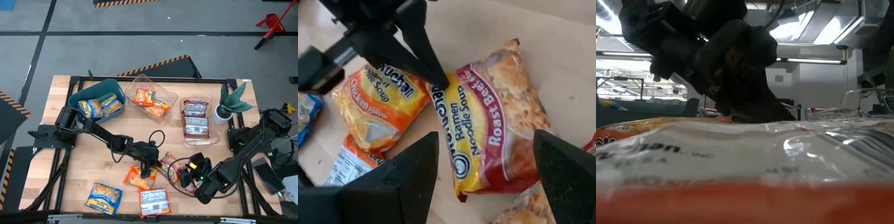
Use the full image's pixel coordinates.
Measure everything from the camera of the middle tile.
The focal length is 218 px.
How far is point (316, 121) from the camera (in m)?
0.349
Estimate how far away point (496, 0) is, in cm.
25.5
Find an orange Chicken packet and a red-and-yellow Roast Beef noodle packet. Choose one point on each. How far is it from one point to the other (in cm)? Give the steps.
Orange Chicken packet: pixel (379, 99), depth: about 22.9 cm
Red-and-yellow Roast Beef noodle packet: pixel (493, 124), depth: about 17.8 cm
Gap in the image plane: about 11.5 cm
Depth gap = 22.9 - 17.8 = 5.1 cm
Distance = sqrt(gap in the image plane^2 + depth gap^2) = sqrt(11.5^2 + 5.1^2) = 12.6 cm
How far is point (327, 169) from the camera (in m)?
0.314
